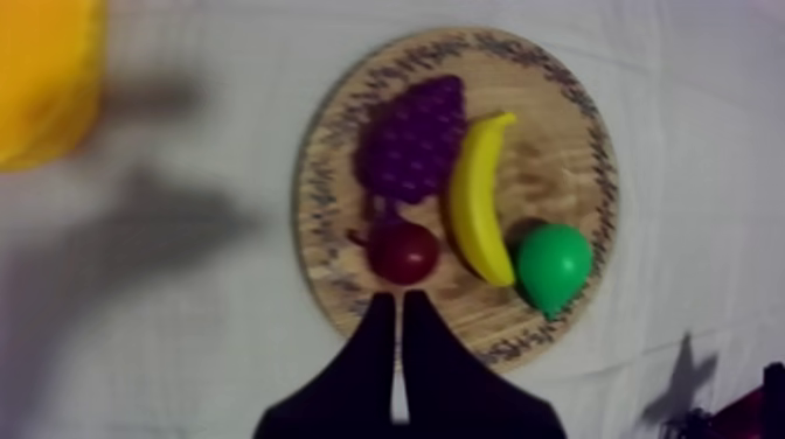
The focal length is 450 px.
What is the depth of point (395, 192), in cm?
33.4
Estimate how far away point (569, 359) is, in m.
0.448
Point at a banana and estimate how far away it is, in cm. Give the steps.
Location: (472, 180)
Edges: (480, 275), (482, 119)
Size in pixels = √((482 - 480)² + (275 - 119)²) = 156 px
True size ≈ 13.3 cm
Distance = focal length × true size / size in pixels = 450 × 13.3 / 156 = 38.4 cm
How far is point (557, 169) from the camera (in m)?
0.422
